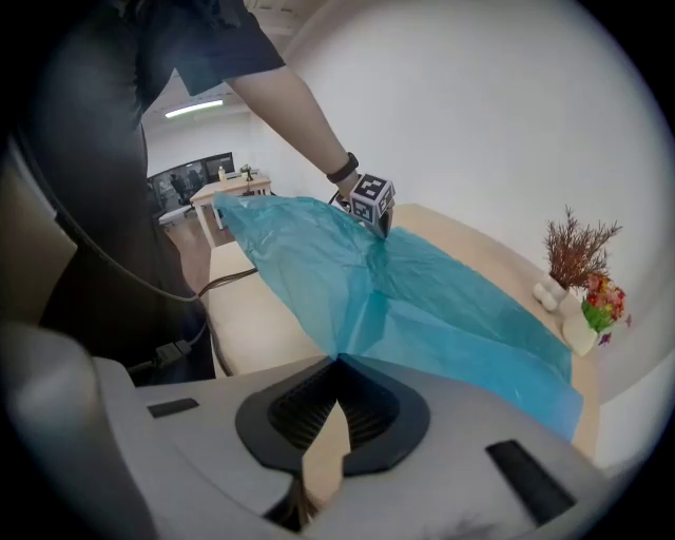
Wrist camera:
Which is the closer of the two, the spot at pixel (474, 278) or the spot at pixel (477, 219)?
Pretty sure it's the spot at pixel (474, 278).
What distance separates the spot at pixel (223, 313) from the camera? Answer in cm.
It's roughly 24.5 cm from the lens.
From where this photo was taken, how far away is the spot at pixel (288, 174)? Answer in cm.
238.9 cm from the camera.
